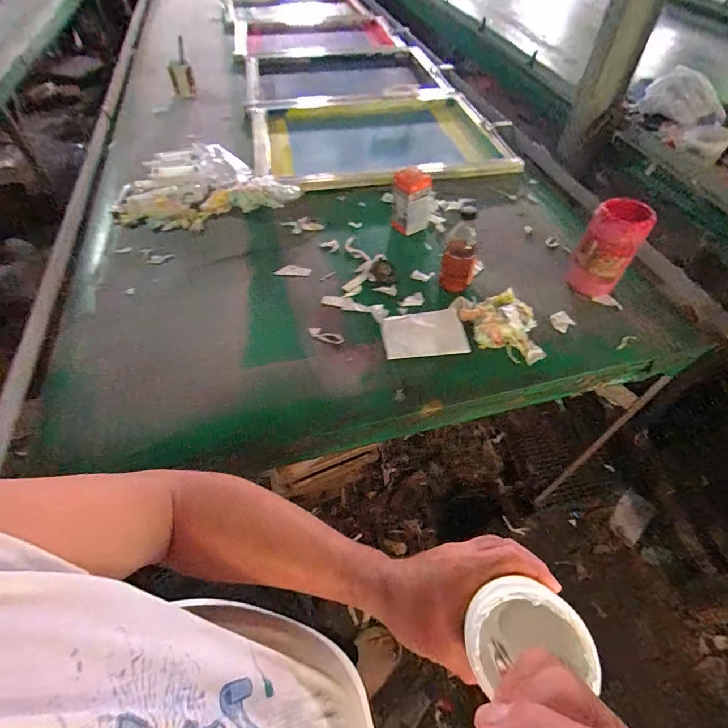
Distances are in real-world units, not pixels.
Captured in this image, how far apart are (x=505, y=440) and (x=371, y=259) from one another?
101.2cm

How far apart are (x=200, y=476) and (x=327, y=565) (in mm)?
156

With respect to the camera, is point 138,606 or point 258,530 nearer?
point 138,606

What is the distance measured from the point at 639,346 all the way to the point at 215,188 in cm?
105.4

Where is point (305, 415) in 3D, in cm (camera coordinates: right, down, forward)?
(-10.2, 9.0, 68.6)

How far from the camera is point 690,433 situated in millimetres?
1471

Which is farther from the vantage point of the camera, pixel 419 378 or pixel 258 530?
pixel 419 378

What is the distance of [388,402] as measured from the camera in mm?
685

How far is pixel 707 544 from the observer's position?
1297 mm

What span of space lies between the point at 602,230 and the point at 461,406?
41.8 centimetres

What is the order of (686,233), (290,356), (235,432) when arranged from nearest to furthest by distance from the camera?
(235,432) < (290,356) < (686,233)

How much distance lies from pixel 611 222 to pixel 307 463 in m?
0.978

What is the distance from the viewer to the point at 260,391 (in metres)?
0.705

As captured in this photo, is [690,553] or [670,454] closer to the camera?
[690,553]

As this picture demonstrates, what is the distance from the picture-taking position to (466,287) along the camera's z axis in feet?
2.641

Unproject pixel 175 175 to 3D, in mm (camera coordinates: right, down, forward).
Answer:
(-490, -492, 1032)

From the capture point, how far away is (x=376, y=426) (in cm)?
67.3

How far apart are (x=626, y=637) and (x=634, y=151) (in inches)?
64.18

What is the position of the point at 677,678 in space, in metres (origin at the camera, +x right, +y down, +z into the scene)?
(0.925, 0.926, 1.166)

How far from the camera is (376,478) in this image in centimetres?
144.6

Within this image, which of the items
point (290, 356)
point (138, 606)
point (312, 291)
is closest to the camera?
point (138, 606)

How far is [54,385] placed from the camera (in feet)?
2.311

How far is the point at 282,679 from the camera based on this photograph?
315 millimetres
